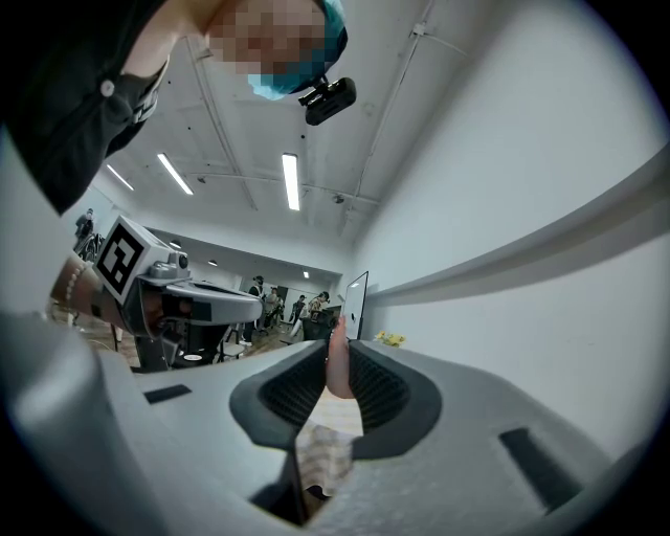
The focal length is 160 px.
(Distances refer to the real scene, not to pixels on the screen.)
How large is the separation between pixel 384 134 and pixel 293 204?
1843 mm

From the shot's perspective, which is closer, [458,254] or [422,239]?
[458,254]

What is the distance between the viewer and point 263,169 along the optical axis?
103.60 inches

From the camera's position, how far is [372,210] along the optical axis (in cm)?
283.1

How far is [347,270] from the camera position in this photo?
3858 mm

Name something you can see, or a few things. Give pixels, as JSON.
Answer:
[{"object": "shrimp", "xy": [338, 361]}]

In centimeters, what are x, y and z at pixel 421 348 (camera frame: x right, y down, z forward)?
(66.6, 65.1, 106.9)

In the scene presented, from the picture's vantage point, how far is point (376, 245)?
2286 mm

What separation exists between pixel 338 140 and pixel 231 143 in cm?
194.2

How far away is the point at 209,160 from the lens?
2.578 metres

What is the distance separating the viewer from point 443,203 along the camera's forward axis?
0.949m

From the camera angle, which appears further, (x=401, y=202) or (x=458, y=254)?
(x=401, y=202)

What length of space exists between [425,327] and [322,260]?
3003 millimetres

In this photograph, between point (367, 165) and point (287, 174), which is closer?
point (367, 165)

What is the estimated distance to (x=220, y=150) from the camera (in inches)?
91.09

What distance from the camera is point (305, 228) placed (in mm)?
4004

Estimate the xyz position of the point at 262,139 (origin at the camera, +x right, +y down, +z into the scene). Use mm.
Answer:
(-1198, -2031, 2022)

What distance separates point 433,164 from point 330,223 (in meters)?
2.874
